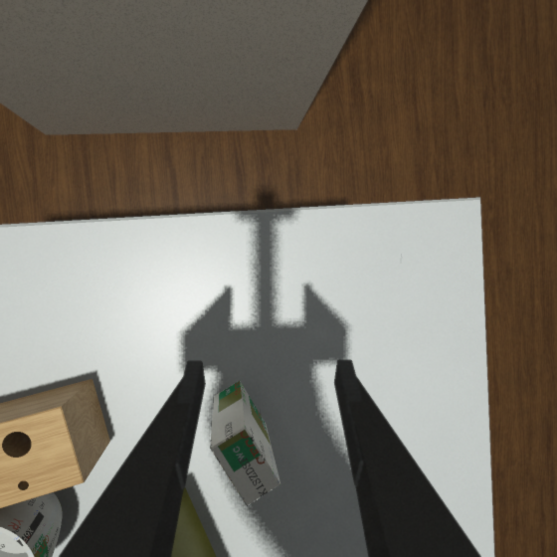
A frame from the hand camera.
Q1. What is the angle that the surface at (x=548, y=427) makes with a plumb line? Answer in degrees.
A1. 90 deg.

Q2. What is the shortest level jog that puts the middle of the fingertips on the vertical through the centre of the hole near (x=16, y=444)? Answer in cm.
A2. 13.3 cm.

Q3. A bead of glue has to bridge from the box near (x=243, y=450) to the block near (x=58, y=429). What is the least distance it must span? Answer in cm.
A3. 7.1 cm.

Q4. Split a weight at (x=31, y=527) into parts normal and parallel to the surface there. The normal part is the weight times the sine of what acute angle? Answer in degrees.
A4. 4 deg.

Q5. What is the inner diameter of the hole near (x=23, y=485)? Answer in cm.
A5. 0.5 cm.

